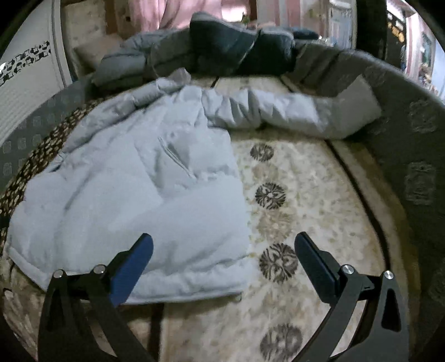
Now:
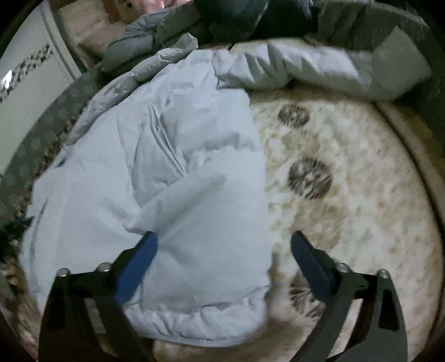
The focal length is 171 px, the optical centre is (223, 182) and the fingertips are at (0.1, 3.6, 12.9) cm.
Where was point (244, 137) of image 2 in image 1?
[230, 168]
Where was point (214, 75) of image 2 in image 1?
[204, 114]
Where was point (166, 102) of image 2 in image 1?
[171, 134]
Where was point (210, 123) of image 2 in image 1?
[210, 155]
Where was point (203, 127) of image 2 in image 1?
[206, 157]
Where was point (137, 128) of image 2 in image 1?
[151, 150]
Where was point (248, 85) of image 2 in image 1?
[230, 125]
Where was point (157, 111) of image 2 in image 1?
[164, 140]
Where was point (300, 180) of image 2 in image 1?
[263, 197]
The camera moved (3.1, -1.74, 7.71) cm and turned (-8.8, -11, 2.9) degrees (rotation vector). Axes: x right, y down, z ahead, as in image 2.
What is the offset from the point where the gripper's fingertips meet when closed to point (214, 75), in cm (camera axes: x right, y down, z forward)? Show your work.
Same point in image 1: (204, 114)
Lens distortion: large, but it mostly cancels out here
Corrected for the turn = (204, 114) rotated by (8.8, 11, -2.9) degrees = (232, 82)
Shift in x = 232 - 214 = 18 px
Pixels from centre = 232 - 223 = 9 px
Depth = (focal length * move right - pixels from centre * move ahead) / shift = (171 * 3.1 - 9 * 7.71) / 18 = (530.1 - 69.39) / 18 = 460.71 / 18 = 25.6 cm
Right of the camera ~ -1.6 cm
Down from the camera ~ -18.6 cm
From the fingertips = (right, down, depth) - fingertips = (-1.6, -18.6, 25.6) - (0.1, 3.6, 12.9) = (-1.7, -22.2, 12.7) cm
If I closed now, would that point be between the fingertips? no
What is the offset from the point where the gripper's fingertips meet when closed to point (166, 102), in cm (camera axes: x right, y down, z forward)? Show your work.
Same point in image 1: (171, 134)
Lens distortion: too large to triangulate
Depth ~ 19.2 cm
Right of the camera ~ -7.2 cm
Down from the camera ~ -10.3 cm
From the fingertips = (right, down, depth) - fingertips = (-7.2, -10.3, 19.2) - (0.1, 3.6, 12.9) = (-7.3, -13.9, 6.3) cm
If I closed now, would that point be between the fingertips? no
